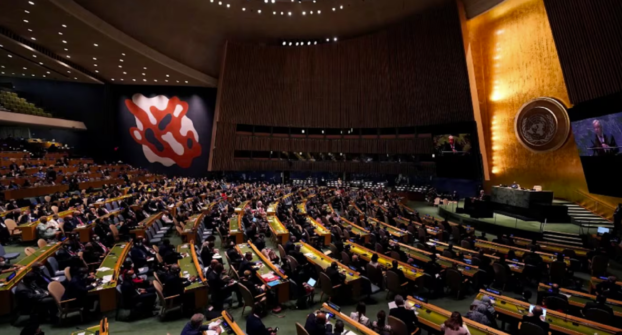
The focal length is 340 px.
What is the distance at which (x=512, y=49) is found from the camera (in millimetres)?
20406

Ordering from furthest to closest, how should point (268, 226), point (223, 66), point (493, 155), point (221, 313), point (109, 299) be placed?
point (223, 66), point (493, 155), point (268, 226), point (109, 299), point (221, 313)

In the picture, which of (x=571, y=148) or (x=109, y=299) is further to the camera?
(x=571, y=148)

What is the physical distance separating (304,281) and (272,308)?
0.87 meters

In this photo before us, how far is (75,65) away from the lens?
25797 mm

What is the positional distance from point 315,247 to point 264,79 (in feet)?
77.8

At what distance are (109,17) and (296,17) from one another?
1365cm

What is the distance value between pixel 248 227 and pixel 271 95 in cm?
2131

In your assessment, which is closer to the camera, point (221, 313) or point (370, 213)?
point (221, 313)

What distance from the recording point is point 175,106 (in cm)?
3216

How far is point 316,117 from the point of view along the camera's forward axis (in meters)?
31.7

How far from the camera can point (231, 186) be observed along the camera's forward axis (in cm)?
2675

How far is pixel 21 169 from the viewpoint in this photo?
19406mm

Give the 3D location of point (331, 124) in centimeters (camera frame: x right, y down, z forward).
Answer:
(193, -402, 3144)

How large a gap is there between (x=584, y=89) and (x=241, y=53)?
84.9 feet

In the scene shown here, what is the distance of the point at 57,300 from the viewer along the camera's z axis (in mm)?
6109

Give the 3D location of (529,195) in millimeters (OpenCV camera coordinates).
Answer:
(10079, 1307, 15453)

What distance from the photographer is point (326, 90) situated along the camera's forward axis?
31656 millimetres

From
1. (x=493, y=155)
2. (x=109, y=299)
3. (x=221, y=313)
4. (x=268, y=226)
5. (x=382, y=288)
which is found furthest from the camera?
(x=493, y=155)

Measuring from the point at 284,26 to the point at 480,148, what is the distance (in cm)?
1883

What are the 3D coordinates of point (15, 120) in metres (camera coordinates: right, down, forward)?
(-21.08, -3.35, 23.89)

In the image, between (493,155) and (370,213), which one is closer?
(370,213)

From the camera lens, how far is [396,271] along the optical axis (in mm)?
7738
